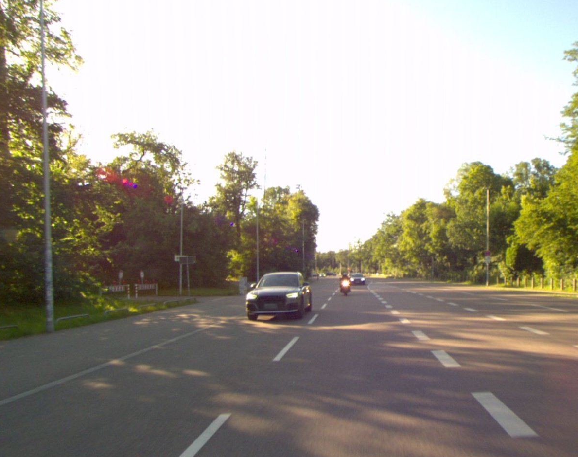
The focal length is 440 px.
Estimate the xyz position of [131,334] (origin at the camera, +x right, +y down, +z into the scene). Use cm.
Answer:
(-454, 324, 1399)

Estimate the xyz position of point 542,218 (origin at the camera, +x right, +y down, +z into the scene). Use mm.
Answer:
(20344, -909, 32703)

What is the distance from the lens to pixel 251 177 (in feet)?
272

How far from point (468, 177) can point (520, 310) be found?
61.0 m

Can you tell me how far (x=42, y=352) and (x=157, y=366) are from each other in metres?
4.25

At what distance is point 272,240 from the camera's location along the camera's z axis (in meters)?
63.1

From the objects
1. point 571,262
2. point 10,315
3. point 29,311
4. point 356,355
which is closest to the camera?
point 356,355

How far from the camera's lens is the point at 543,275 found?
113 feet

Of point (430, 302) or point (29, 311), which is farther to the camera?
point (29, 311)

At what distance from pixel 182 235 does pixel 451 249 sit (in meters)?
46.2

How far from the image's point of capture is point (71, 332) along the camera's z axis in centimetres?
1543

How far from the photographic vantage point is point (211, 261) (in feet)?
137

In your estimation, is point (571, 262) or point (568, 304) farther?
point (571, 262)

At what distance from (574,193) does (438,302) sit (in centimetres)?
2074

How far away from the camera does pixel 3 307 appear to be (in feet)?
68.8

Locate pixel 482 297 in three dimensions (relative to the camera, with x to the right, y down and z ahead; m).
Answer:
(10.29, 3.58, 21.70)

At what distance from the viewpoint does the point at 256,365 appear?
831cm

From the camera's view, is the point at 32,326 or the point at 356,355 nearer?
the point at 356,355

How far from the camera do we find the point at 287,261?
66.7 meters

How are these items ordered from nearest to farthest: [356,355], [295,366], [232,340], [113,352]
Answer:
[295,366], [356,355], [113,352], [232,340]

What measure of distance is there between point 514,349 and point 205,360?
6.20m

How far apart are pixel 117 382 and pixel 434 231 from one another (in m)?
66.7

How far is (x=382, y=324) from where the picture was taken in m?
13.2
